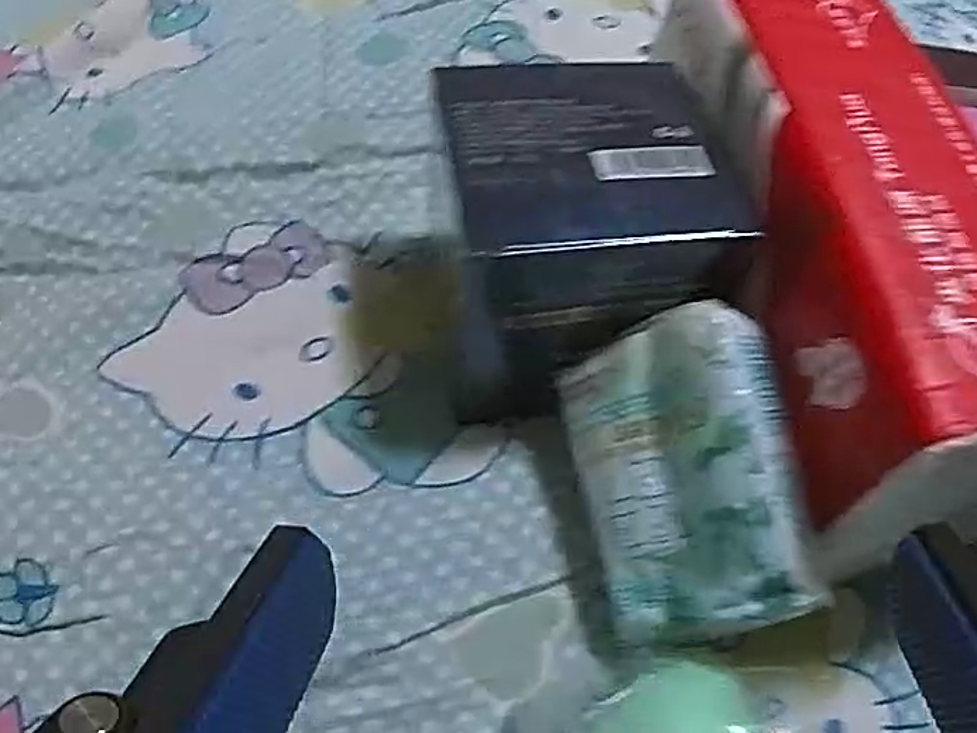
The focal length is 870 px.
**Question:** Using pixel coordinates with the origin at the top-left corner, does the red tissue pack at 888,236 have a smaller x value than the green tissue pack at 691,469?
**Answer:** no

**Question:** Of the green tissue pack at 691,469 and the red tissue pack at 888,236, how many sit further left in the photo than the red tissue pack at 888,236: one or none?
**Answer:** one

